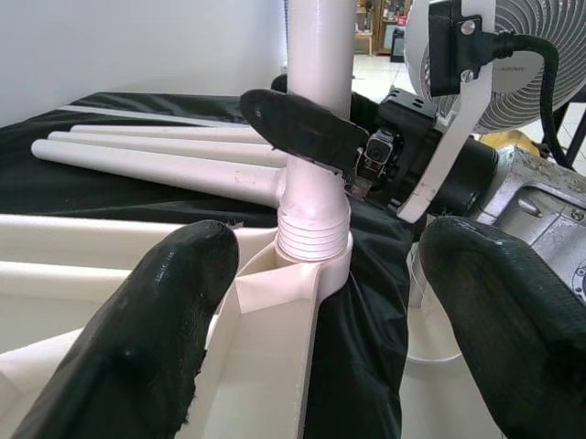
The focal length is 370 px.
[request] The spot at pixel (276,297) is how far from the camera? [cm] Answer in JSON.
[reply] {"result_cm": 21.8}
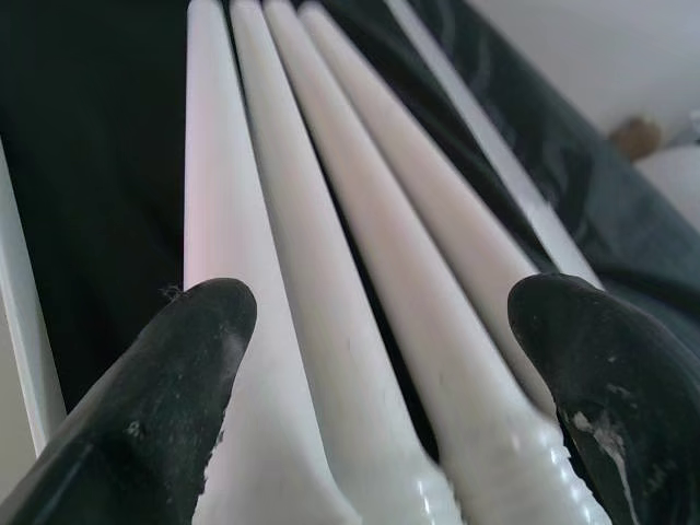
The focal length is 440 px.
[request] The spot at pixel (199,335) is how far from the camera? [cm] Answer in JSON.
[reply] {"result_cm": 7.5}
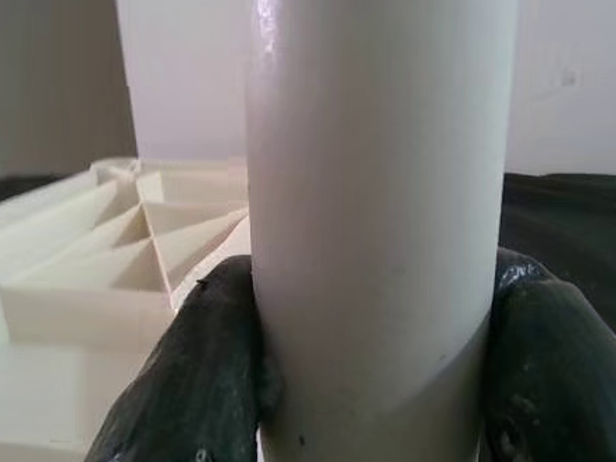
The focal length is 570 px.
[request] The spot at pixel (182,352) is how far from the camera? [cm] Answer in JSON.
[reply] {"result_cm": 6.6}
